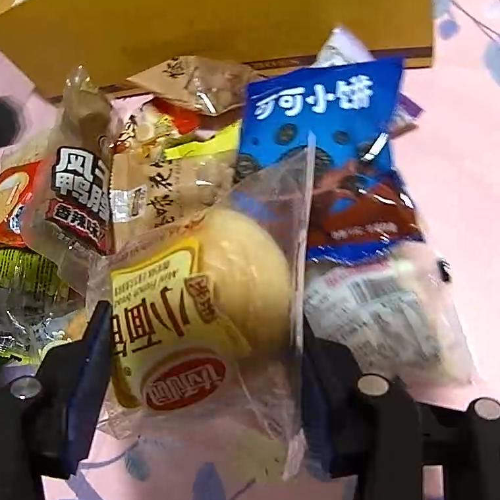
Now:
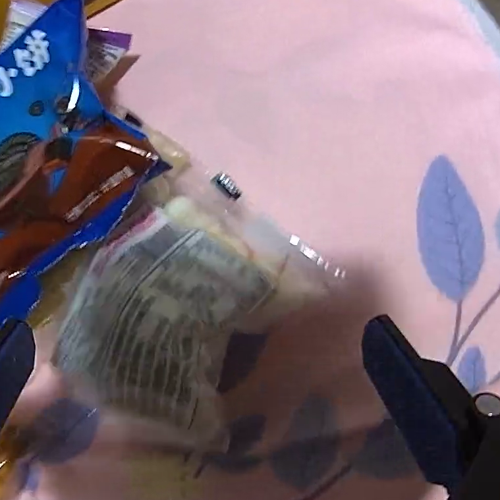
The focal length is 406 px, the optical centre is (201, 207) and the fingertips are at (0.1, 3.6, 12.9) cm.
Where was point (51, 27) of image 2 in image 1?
[377, 80]
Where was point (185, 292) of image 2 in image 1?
[389, 331]
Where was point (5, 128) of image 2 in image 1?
[306, 137]
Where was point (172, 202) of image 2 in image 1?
[403, 261]
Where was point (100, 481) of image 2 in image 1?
[213, 429]
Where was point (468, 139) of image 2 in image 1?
out of view
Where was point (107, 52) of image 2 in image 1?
[397, 113]
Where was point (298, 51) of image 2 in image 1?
out of view
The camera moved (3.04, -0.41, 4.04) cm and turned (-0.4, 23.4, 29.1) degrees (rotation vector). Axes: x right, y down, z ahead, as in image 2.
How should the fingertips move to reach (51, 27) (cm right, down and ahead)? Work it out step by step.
In image 1: (377, 80)
Lens distortion: too large to triangulate
Depth ≈ 13.6 cm
Right of the camera ≈ -5.7 cm
Down from the camera ≈ -6.8 cm
From the fingertips = (right, down, depth) − fingertips = (-5.7, -6.8, 13.6) − (0.1, 3.6, 12.9) = (-5.8, -10.4, 0.7) cm
Would the fingertips close on that exact spot? no
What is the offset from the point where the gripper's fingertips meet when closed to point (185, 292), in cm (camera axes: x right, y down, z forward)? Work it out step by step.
In image 1: (389, 331)
Lens distortion: too large to triangulate
Depth ≈ 11.4 cm
Right of the camera = (x − centre x) × depth / focal length = (185 − 201) × 11.4 / 406 = -0.4 cm
Down from the camera = (y − centre y) × depth / focal length = (292 − 207) × 11.4 / 406 = 2.4 cm
From the fingertips = (right, down, depth) − fingertips = (-0.4, 2.4, 11.4) − (0.1, 3.6, 12.9) = (-0.5, -1.2, -1.5) cm
Would the fingertips close on that exact spot? maybe
